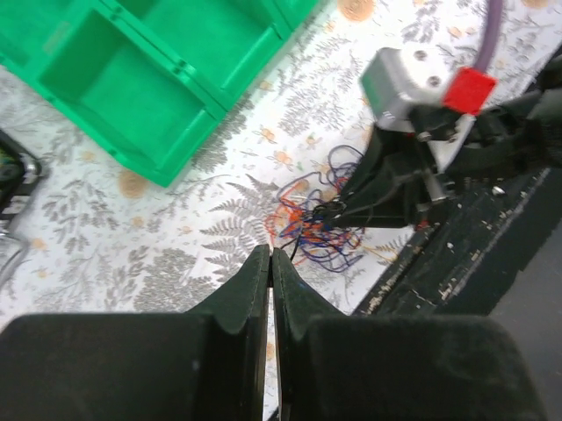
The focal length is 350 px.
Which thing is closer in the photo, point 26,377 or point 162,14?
point 26,377

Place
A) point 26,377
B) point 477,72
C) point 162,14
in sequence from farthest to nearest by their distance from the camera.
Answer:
point 162,14 → point 477,72 → point 26,377

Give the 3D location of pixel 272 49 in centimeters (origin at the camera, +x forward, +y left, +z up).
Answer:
(40.3, 0.2, 19.3)

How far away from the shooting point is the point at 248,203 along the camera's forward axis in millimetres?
449

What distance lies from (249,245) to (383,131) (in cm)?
26.0

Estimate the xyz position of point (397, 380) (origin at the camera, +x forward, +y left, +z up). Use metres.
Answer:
(0.030, -0.011, -0.015)

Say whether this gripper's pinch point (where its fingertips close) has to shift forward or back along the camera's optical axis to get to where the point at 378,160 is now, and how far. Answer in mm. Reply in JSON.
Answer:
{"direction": "forward", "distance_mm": 101}

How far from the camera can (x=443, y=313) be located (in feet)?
1.472

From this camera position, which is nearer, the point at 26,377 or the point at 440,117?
the point at 26,377

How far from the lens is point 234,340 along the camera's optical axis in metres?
0.043

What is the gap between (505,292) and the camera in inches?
17.47

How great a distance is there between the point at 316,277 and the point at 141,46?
339 mm

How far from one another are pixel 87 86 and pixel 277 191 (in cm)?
27.9

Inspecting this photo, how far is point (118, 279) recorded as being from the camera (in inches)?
18.16

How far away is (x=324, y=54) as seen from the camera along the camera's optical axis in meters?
0.434

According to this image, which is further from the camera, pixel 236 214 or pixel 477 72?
pixel 236 214

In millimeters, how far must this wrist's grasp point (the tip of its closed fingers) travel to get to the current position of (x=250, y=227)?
303

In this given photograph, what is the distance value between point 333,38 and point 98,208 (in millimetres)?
377

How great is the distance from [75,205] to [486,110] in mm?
473

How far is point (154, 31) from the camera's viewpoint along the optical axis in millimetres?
436

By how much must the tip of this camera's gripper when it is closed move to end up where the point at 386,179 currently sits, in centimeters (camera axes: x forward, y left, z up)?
(8.8, -7.9, 4.2)

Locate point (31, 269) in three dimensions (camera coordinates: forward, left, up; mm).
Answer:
(465, 332, -77)

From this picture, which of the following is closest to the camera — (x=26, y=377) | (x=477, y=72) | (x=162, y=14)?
(x=26, y=377)

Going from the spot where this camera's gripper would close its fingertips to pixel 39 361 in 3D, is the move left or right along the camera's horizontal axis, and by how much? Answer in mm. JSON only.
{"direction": "left", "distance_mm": 20}

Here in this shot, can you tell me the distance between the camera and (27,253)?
46.4cm

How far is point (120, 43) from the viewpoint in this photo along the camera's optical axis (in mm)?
433

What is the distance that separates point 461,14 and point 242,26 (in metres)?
0.274
